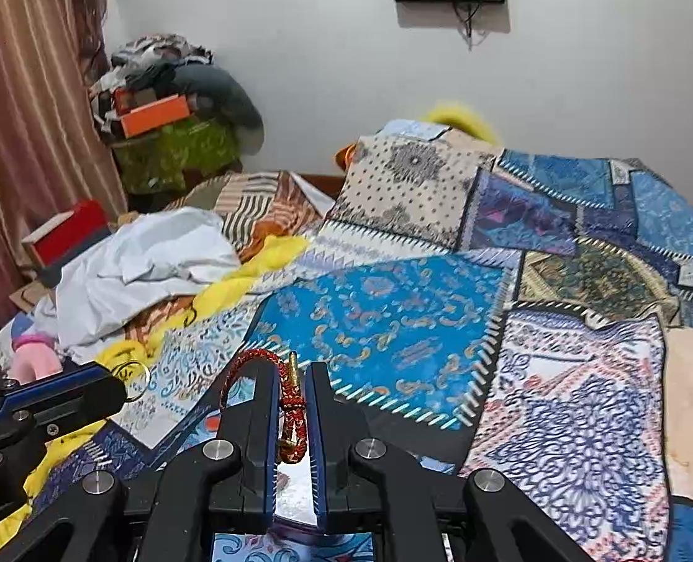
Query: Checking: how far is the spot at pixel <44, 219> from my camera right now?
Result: 1317 mm.
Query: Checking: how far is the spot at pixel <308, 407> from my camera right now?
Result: 100 mm.
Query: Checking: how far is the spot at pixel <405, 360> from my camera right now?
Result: 319 mm.
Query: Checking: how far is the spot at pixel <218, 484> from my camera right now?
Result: 67 mm.
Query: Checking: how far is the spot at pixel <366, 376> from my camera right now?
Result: 316 mm.
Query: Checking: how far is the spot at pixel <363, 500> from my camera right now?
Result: 70 mm.
